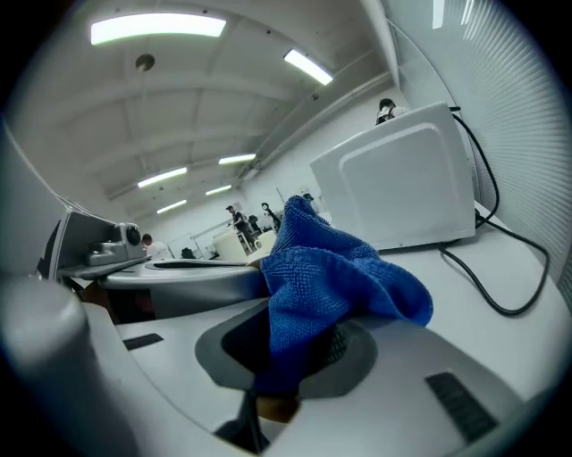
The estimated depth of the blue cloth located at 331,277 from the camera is 0.06 meters.
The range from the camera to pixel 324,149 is 3.38 meters.
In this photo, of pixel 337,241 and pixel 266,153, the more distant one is pixel 266,153.
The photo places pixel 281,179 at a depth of 4.69 meters.
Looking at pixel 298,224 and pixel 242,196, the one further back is pixel 242,196.
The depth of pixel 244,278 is 0.09 meters.
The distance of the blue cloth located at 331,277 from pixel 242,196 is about 5.66 meters.
